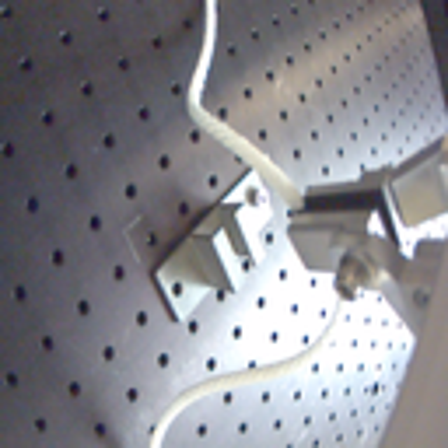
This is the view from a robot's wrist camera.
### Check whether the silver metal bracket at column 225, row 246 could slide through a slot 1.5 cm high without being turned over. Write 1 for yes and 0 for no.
0

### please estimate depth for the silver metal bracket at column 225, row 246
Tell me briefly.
20.6 cm from the camera.

